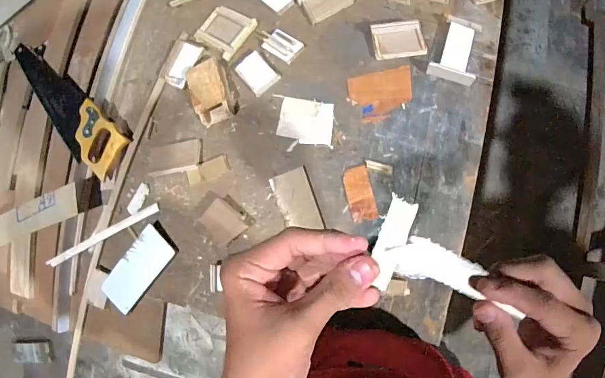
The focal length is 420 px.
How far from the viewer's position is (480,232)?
1.324 m

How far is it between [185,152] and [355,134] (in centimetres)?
29.5

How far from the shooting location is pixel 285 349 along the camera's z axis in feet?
0.752

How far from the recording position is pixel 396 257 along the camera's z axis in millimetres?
241

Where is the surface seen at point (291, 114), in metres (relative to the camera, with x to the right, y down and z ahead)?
(-0.021, -0.126, 0.701)

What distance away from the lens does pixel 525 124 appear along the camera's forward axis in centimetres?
128.4

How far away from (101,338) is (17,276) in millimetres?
214

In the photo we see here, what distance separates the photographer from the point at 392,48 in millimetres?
668

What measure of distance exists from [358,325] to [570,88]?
4.027 feet

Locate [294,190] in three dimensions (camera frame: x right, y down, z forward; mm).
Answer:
(-12, 3, 676)

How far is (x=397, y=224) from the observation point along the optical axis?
0.241 metres

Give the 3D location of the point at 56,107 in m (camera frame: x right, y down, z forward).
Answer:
(-0.477, -0.171, 0.701)

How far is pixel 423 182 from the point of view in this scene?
2.121ft

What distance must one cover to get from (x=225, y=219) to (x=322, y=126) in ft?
0.707

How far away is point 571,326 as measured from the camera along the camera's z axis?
0.709ft

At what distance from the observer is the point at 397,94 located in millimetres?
671
